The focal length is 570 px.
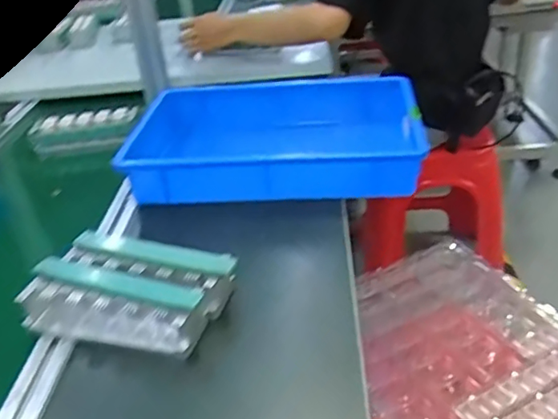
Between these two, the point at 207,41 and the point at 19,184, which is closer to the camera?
the point at 19,184

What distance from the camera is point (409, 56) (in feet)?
4.940

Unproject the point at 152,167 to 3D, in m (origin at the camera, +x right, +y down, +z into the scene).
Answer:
(-0.177, -0.059, 0.799)

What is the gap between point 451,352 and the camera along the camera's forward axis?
33.59 inches

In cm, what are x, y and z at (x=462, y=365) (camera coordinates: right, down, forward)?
(26.8, 22.7, 83.1)

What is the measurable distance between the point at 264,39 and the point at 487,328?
0.808m

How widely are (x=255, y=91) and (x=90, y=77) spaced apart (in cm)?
82.5

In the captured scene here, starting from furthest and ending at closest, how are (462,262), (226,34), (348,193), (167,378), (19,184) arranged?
(226,34) > (19,184) > (462,262) > (348,193) > (167,378)

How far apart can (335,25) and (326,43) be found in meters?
0.065

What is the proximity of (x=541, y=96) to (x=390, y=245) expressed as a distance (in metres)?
1.227

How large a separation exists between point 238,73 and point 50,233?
1.878 ft

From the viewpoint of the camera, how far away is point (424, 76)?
1511 mm

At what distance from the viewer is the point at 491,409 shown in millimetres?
754

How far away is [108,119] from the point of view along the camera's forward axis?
105.4 cm

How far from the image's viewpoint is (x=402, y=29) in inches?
57.40

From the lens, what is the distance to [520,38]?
2377mm

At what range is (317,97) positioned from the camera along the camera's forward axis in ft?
3.416

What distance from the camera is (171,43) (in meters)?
1.383

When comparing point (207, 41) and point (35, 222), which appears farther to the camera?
point (207, 41)

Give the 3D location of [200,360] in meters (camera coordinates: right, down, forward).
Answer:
(-0.080, 0.154, 0.583)

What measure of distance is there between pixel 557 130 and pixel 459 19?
1277 millimetres

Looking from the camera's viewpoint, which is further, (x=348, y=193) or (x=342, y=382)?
(x=348, y=193)

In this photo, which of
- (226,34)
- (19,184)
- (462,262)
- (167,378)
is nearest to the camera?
(167,378)
